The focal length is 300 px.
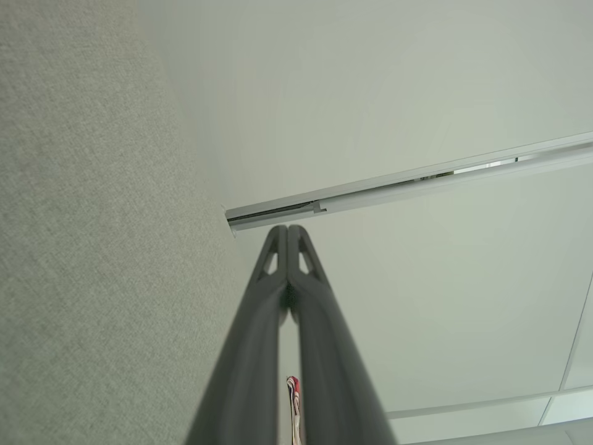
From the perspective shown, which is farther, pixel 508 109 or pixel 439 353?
pixel 439 353

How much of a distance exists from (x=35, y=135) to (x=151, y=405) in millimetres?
187

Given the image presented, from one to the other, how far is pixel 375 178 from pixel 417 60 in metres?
0.275

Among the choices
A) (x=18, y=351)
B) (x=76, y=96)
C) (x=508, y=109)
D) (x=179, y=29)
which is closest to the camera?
(x=18, y=351)

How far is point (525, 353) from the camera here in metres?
1.013

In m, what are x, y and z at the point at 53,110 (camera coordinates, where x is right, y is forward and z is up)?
(-0.149, 0.181, 0.069)

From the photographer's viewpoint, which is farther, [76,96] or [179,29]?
[179,29]

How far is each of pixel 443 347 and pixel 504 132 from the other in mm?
752

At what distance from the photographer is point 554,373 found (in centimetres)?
106.4

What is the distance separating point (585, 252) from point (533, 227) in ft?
0.595

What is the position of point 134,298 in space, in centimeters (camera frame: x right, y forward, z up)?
(-11.7, 21.2, -5.4)

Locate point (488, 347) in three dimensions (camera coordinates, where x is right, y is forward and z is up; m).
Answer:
(0.671, 1.014, -0.437)

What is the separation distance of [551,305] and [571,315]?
3.96 inches

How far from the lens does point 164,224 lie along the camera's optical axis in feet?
0.899

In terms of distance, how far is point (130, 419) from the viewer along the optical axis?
0.598 feet

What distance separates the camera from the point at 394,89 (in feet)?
2.261

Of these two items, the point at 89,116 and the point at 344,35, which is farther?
the point at 344,35

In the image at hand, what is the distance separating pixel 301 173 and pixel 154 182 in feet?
1.739

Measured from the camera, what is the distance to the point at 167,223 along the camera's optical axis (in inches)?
10.98

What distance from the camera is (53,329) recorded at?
150mm

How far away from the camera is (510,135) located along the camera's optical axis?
72.9cm

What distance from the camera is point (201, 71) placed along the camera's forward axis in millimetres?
672

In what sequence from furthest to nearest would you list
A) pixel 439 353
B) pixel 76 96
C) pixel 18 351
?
pixel 439 353
pixel 76 96
pixel 18 351
